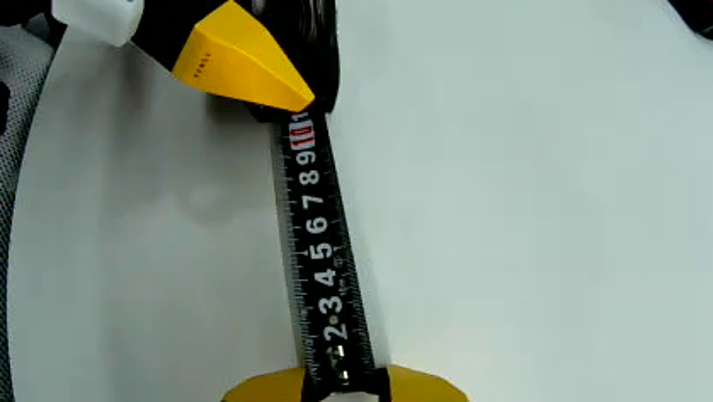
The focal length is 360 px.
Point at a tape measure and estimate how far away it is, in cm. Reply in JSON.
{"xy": [325, 292], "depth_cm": 11.6}
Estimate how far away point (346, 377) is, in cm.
10.6
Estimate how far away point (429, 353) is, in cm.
12.8
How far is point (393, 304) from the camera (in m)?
0.135
